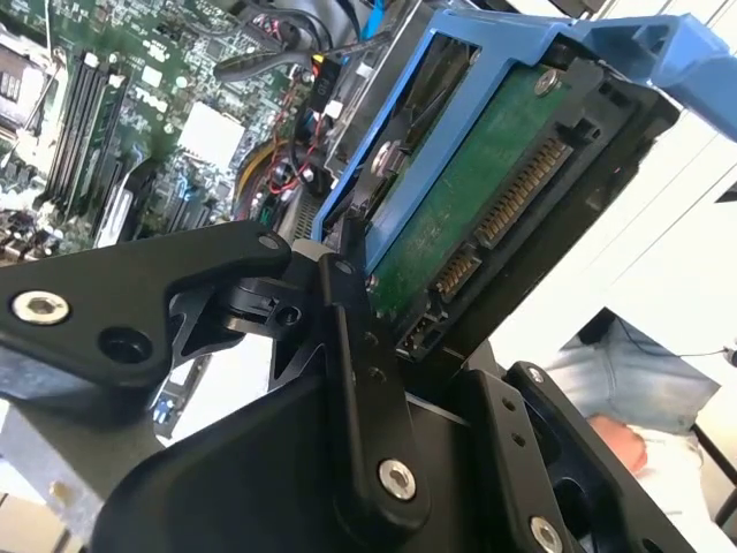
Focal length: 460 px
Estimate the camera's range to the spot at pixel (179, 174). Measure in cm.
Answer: The spot at pixel (179, 174) sits about 41.0 cm away.
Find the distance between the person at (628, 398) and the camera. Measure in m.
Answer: I'd estimate 0.812 m.
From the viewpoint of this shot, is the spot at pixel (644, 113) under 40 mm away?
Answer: no
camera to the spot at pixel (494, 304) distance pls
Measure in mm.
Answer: The spot at pixel (494, 304) sits about 103 mm away.
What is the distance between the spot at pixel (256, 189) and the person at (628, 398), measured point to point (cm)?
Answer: Close to 77.6 cm.
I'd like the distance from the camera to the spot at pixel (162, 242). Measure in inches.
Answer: Roughly 3.5 in from the viewpoint.
